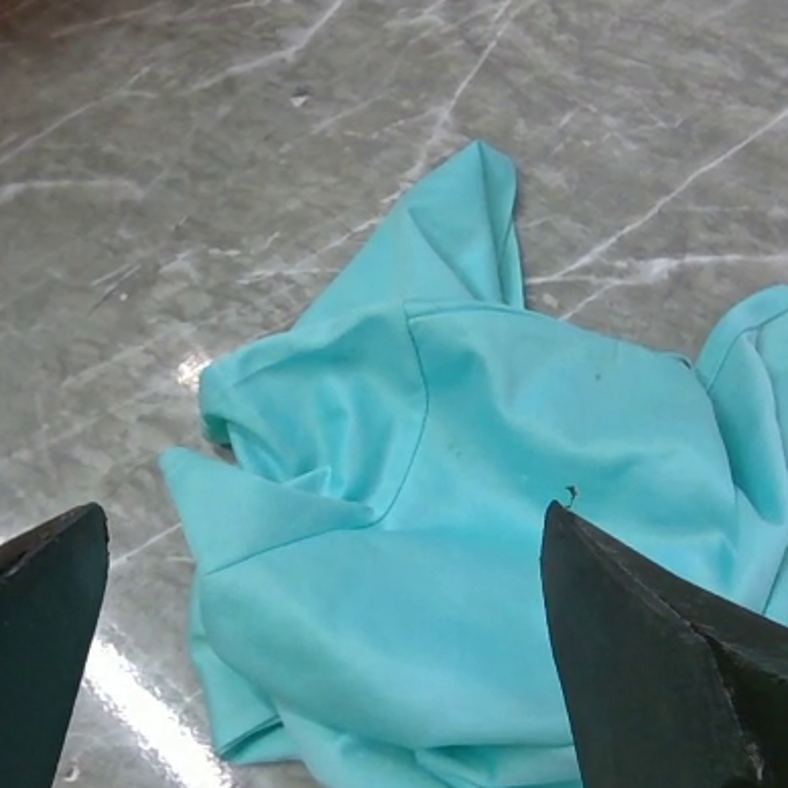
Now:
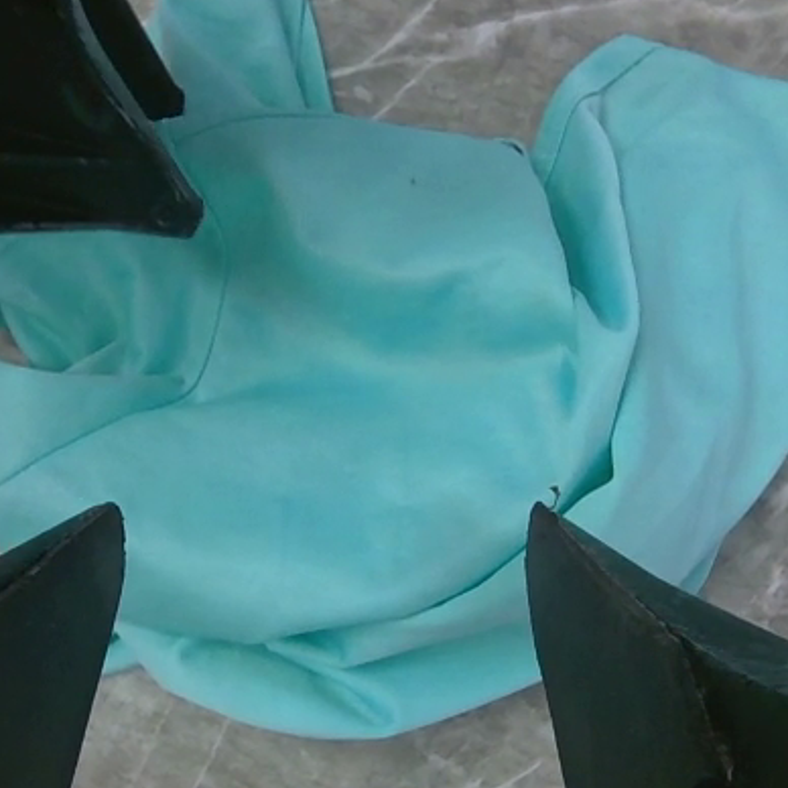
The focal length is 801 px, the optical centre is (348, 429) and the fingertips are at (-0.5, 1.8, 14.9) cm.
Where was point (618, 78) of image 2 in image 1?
[774, 318]
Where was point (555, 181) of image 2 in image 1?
[716, 394]
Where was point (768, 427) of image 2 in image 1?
out of view
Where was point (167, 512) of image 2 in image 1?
[360, 616]
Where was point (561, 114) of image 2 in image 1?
[723, 340]
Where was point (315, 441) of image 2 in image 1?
[490, 578]
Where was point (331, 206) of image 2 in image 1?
[522, 384]
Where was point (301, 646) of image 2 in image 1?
[451, 762]
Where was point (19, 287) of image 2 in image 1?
[251, 411]
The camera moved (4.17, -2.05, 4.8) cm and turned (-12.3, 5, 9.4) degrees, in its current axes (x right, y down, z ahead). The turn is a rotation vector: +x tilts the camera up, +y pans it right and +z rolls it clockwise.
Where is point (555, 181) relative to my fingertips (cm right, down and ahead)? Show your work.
Same point in image 1: (716, 394)
Lens distortion: small
With the camera's turn undone = (716, 394) rotated by (12.3, -5, -9.4) degrees = (623, 167)
Disparity in x = 623 - 555 = 68 px
Pixels from centre = 623 - 348 = 275 px
Depth = (focal length * move right - pixels from centre * move ahead) / disparity = (801 * 4.17 - 275 * 4.8) / 68 = (3340.17 - 1320) / 68 = 2020.17 / 68 = 29.7 cm
Right of the camera = (x - centre x) * depth / focal length = (555 - 348) * 29.7 / 801 = 7.7 cm
Down from the camera = (y - centre y) * depth / focal length = (181 - 429) * 29.7 / 801 = -9.2 cm
Offset = (right, down, depth) - fingertips = (7.7, -9.2, 29.7) - (-0.5, 1.8, 14.9) = (8.2, -11.0, 14.8) cm
Is that point where the fingertips would close? no
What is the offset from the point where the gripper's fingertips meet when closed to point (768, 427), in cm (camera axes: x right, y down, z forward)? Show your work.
Same point in image 1: out of view, so can't triangulate
Depth by eye ~ 27.3 cm
Right of the camera = (x - centre x) * depth / focal length = (768 - 348) * 27.3 / 801 = 14.3 cm
Down from the camera = (y - centre y) * depth / focal length = (427 - 429) * 27.3 / 801 = -0.1 cm
Offset = (right, down, depth) - fingertips = (14.3, -0.1, 27.3) - (-0.5, 1.8, 14.9) = (14.8, -1.9, 12.4) cm
Is that point where the fingertips would close? no
